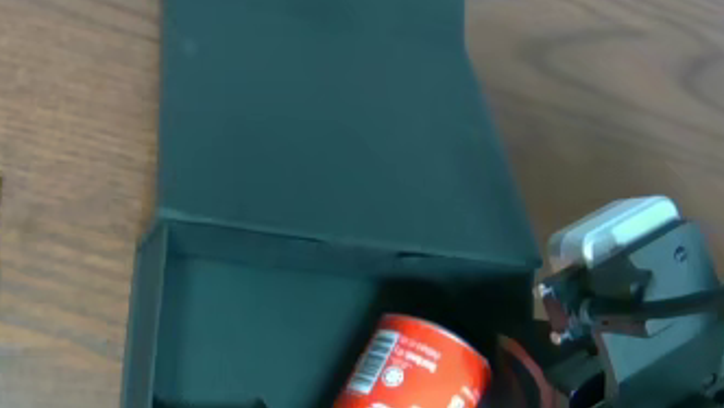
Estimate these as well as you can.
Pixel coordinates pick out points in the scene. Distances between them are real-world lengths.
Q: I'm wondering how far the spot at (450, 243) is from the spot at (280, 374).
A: 4.8 inches
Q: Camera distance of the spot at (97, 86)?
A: 15.3 inches
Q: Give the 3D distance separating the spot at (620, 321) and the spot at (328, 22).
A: 10.6 inches
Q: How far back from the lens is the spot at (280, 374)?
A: 15.6 inches
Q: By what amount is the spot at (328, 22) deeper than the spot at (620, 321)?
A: 7.6 inches
